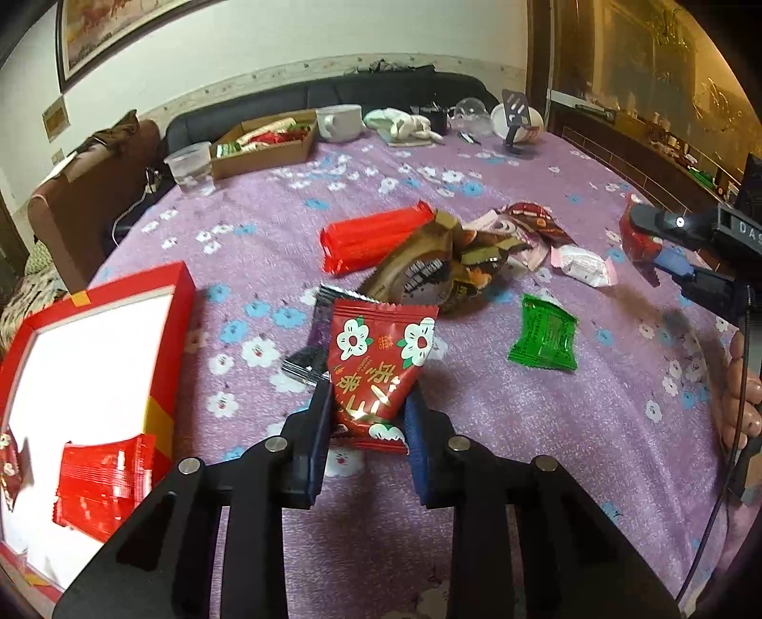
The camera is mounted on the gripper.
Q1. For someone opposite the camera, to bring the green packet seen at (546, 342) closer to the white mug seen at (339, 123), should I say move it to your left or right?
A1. Right.

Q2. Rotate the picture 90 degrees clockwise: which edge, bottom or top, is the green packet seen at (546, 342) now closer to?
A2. Bottom.

